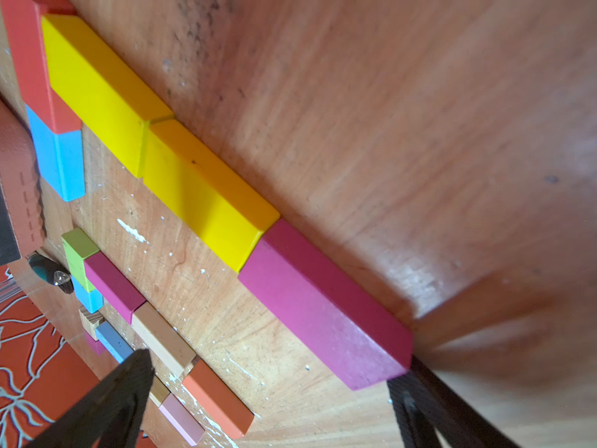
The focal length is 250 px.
In end-effector terms, how much left/right and up/down until the tool tip points at the end magenta block near [324, 307]?
A) 1.7 cm to the right / 2.4 cm up
B) 1.7 cm to the right / 2.4 cm down
A

Depth to the end magenta block near [324, 307], please.
A) 16.9 cm
B) 8.6 cm
B

